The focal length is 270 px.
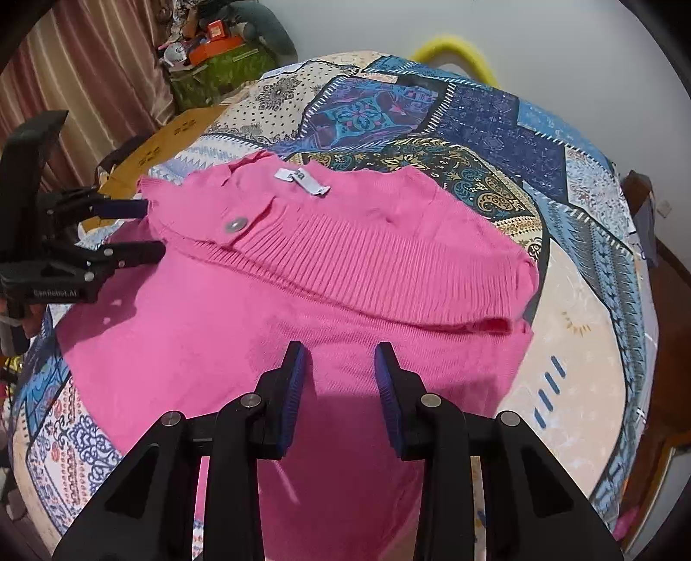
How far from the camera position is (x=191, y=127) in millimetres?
557

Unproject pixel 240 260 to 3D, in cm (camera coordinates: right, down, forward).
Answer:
(-5.3, -1.4, 13.8)

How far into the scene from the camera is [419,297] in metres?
0.123

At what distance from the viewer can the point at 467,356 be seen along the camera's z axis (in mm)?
108

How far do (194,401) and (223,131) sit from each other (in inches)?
19.15

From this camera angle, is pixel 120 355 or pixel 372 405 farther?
pixel 120 355

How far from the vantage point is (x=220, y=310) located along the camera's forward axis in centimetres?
12.9

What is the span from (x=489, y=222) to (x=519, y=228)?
2.4 centimetres

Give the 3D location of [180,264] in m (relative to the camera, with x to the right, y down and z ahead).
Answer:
(-0.101, -0.014, 0.151)

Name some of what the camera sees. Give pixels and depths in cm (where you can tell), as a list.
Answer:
- grey button (234, 225): 14.5 cm
- yellow hoop (454, 49)
- cluttered green bag (220, 71): 91.3 cm
- white label (301, 180): 18.7 cm

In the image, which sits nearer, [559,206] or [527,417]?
[527,417]

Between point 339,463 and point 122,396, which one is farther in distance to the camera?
point 122,396

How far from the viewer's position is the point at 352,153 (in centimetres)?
22.2

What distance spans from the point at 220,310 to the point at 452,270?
121 millimetres

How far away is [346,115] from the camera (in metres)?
0.340

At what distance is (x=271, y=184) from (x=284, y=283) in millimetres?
101

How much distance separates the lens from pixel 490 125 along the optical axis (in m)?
0.291

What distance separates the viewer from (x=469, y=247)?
0.138m
